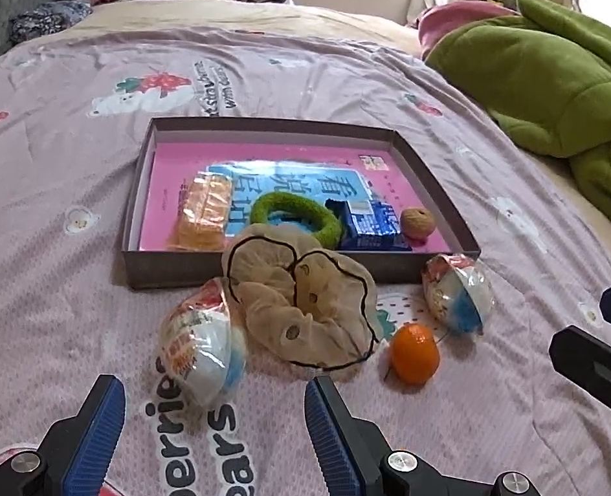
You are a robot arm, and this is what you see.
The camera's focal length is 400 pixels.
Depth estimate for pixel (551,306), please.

That's 323 millimetres.

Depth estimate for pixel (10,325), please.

That's 212 millimetres.

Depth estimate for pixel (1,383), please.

That's 181 millimetres.

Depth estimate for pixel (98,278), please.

That's 264 millimetres.

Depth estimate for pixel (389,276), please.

That's 318 millimetres.

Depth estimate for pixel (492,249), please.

That's 388 millimetres.

